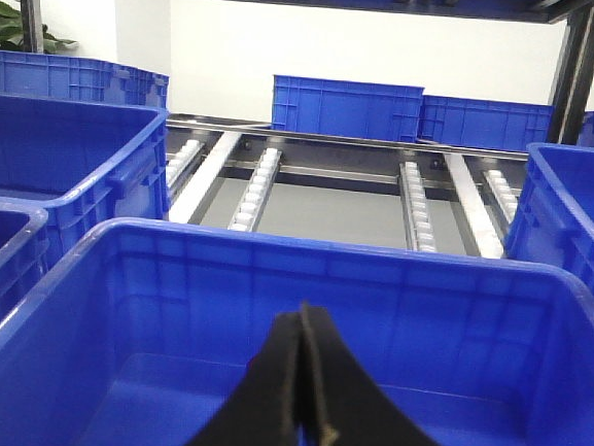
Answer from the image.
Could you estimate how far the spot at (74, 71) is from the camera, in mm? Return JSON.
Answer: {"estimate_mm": 1459}
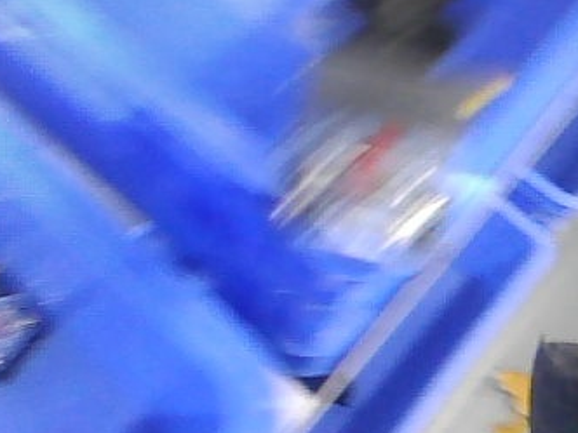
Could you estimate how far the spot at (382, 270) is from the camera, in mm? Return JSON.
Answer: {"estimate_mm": 283}
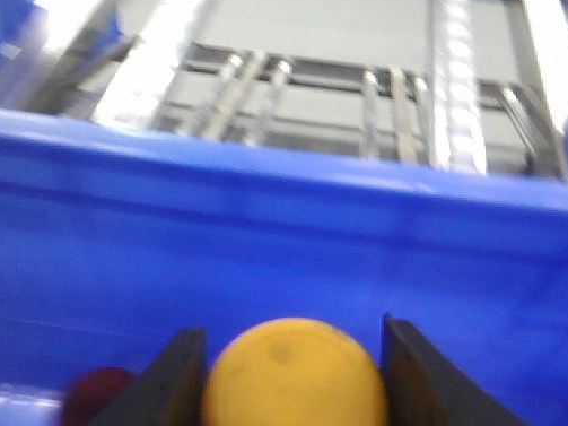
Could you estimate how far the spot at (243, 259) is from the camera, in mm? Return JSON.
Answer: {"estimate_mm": 252}
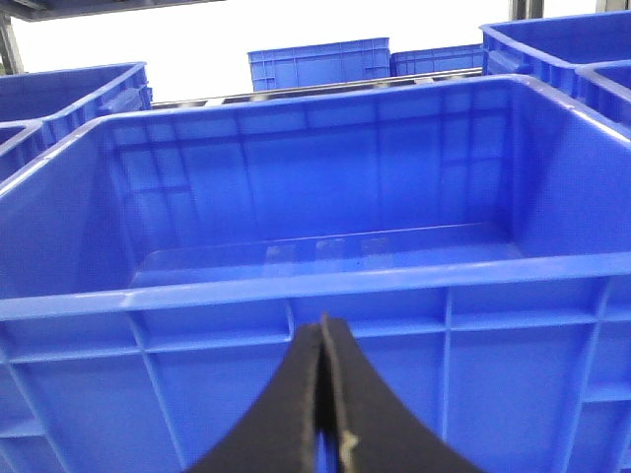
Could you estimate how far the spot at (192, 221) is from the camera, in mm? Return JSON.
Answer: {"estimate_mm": 529}
